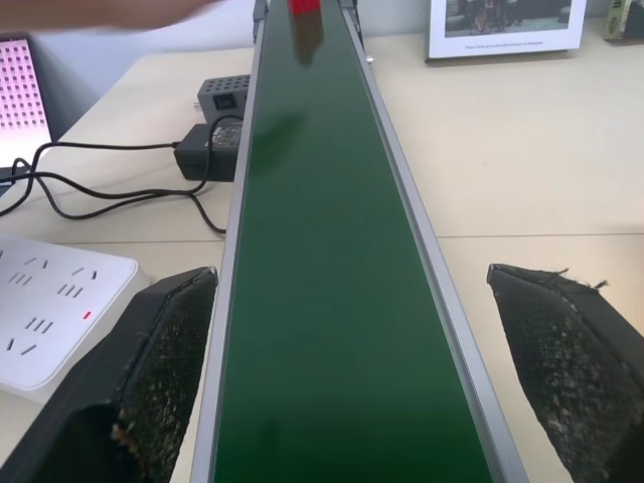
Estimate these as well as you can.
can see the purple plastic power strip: Nope
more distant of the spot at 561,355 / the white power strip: The white power strip
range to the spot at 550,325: 7.5 centimetres
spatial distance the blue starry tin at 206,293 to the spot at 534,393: Not in view
